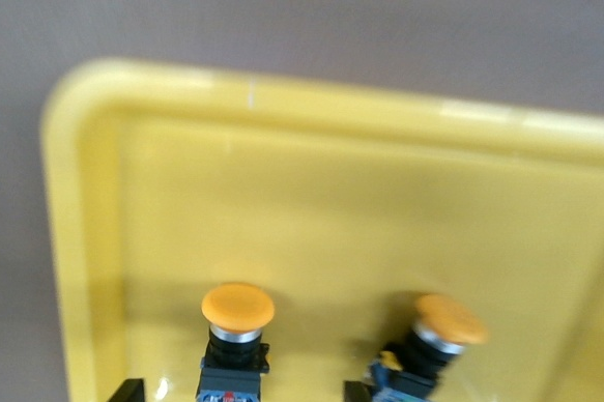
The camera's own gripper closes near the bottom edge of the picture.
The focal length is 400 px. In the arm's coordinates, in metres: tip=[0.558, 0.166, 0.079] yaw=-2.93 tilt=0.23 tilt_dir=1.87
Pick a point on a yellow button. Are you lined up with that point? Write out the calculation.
Yellow button: at (238, 308)
Going straight down, the gripper lands at: (251, 331)
Offset right in the image ≈ -0.006 m
Offset up in the image ≈ 0.009 m
Image right, in the arm's axes = (cos(yaw), sin(yaw)) = (cos(-2.93), sin(-2.93)) = (-0.978, -0.210)
Image up, in the arm's axes = (-sin(yaw), cos(yaw)) = (0.210, -0.978)
Move = offset right · image right + offset up · image up = -0.006 · (-0.978, -0.210) + 0.009 · (0.210, -0.978) = (0.008, -0.008) m
Goal = tip + move = (0.558, 0.166) + (0.008, -0.008) = (0.566, 0.158) m
Length of the move = √(0.008² + (-0.008)²) = 0.011 m
Lined up (within 0.02 m)? 0.011 < 0.02, so yes
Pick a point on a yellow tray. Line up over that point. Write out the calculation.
Yellow tray: at (345, 199)
Going straight down, the gripper lands at: (251, 331)
Offset right in the image ≈ 0.052 m
Offset up in the image ≈ 0.062 m
Image right, in the arm's axes = (cos(yaw), sin(yaw)) = (cos(-2.93), sin(-2.93)) = (-0.978, -0.210)
Image up, in the arm's axes = (-sin(yaw), cos(yaw)) = (0.210, -0.978)
Move = offset right · image right + offset up · image up = 0.052 · (-0.978, -0.210) + 0.062 · (0.210, -0.978) = (-0.038, -0.072) m
Goal = tip + move = (0.558, 0.166) + (-0.038, -0.072) = (0.520, 0.094) m
Length of the move = √((-0.038)² + (-0.072)²) = 0.081 m
Already lined up (within 0.02 m)? 0.081 ≥ 0.02, so no
